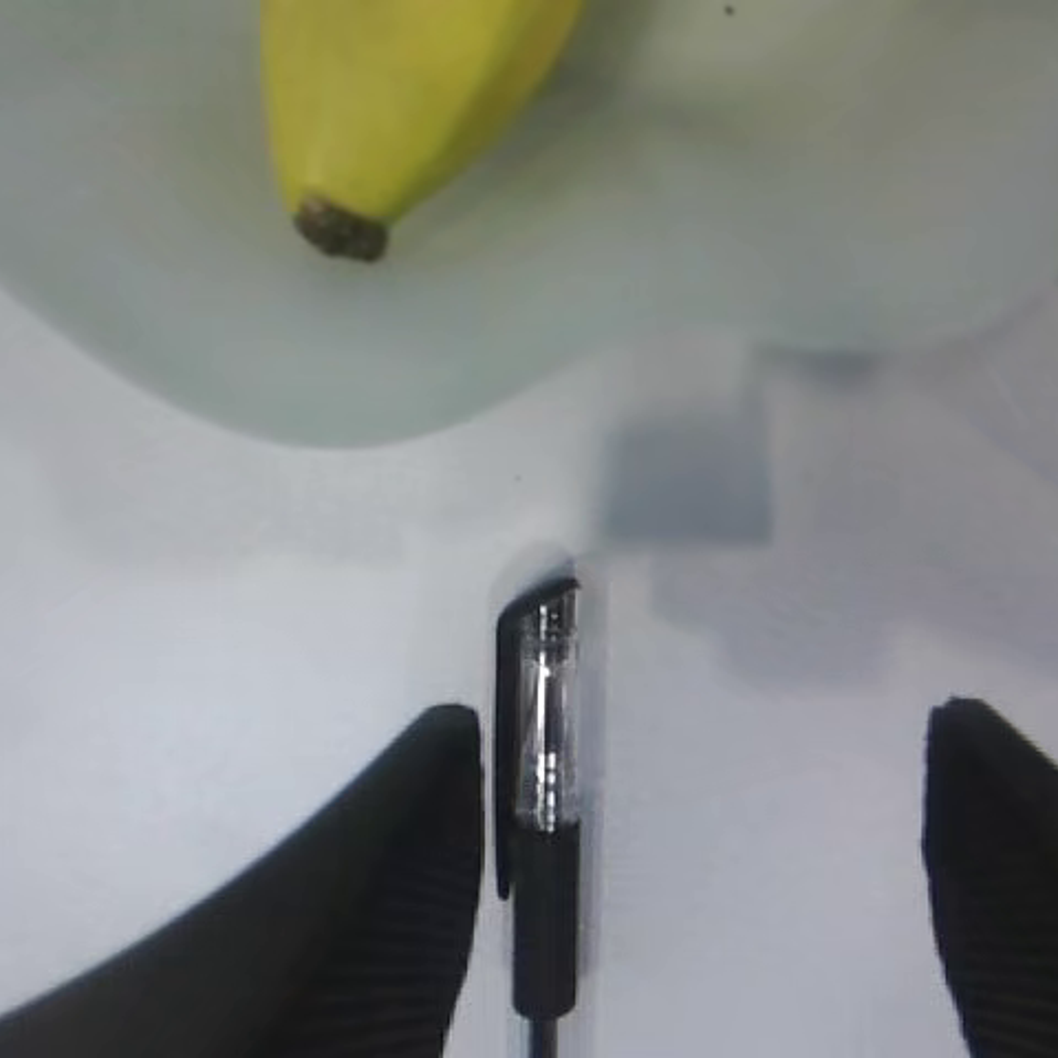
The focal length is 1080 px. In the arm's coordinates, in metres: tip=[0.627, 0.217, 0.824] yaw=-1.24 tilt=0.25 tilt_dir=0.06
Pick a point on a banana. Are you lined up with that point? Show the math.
Banana: pixel (386, 93)
Where the gripper would land: (678, 652)
Offset right in the picture ≈ -0.034 m
Offset up in the picture ≈ 0.074 m
Picture right, in the arm's axes = (cos(yaw), sin(yaw)) = (cos(-1.24), sin(-1.24)) = (0.325, -0.946)
Picture up, in the arm's axes = (-sin(yaw), cos(yaw)) = (0.946, 0.325)
Move = offset right × picture right + offset up × picture up = -0.034 × (0.325, -0.946) + 0.074 × (0.946, 0.325) = (0.059, 0.056) m
Goal = tip + move = (0.627, 0.217) + (0.059, 0.056) = (0.686, 0.273) m
Length of the move = √(0.059² + 0.056²) = 0.081 m
Lined up (within 0.02 m)? 0.081 ≥ 0.02, so no
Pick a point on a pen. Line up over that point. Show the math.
Pen: pixel (538, 633)
Where the gripper would land: (678, 652)
Offset right in the picture ≈ -0.022 m
Offset up in the picture ≈ 0.004 m
Picture right, in the arm's axes = (cos(yaw), sin(yaw)) = (cos(-1.24), sin(-1.24)) = (0.325, -0.946)
Picture up, in the arm's axes = (-sin(yaw), cos(yaw)) = (0.946, 0.325)
Move = offset right × picture right + offset up × picture up = -0.022 × (0.325, -0.946) + 0.004 × (0.946, 0.325) = (-0.003, 0.022) m
Goal = tip + move = (0.627, 0.217) + (-0.003, 0.022) = (0.624, 0.239) m
Length of the move = √((-0.003)² + 0.022²) = 0.022 m
Lined up before moving (within 0.02 m)? 0.022 ≥ 0.02, so no
